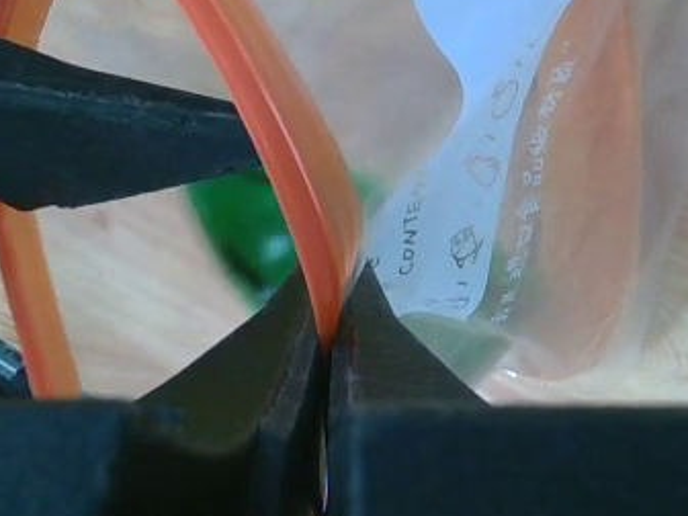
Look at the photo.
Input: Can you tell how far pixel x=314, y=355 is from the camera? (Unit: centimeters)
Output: In this image, the depth of pixel x=314, y=355 is roughly 9.8 centimeters.
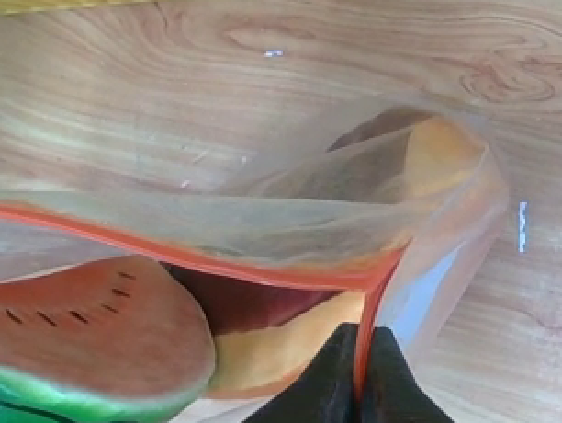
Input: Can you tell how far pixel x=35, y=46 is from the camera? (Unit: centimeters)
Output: In this image, the depth of pixel x=35, y=46 is roughly 42.2 centimeters.
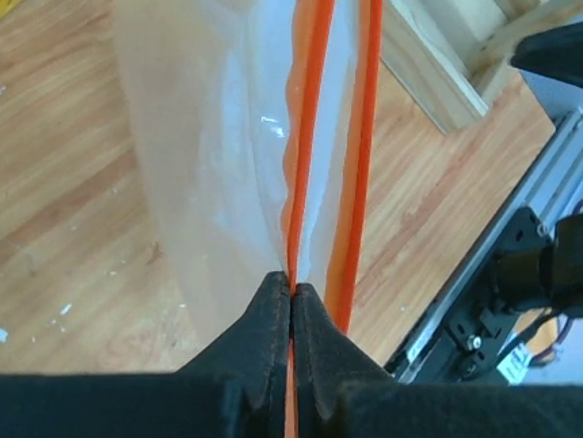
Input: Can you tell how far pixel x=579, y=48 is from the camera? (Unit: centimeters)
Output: In this image, the depth of pixel x=579, y=48 is roughly 15.6 centimeters.
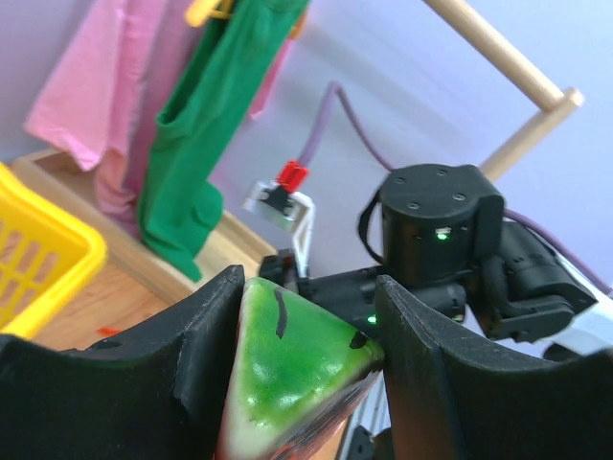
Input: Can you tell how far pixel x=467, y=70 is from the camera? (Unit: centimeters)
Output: In this image, the depth of pixel x=467, y=70 is roughly 61.4 centimeters.
